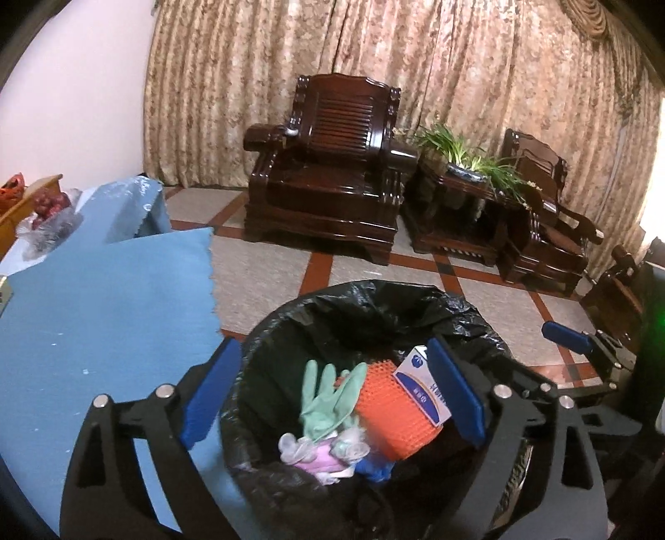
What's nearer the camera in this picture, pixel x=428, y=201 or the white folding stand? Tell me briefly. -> I don't see any white folding stand in this image.
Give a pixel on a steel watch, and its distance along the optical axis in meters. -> No steel watch in view, so I can't say.
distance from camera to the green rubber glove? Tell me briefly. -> Looks like 0.285 m.
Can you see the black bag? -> yes
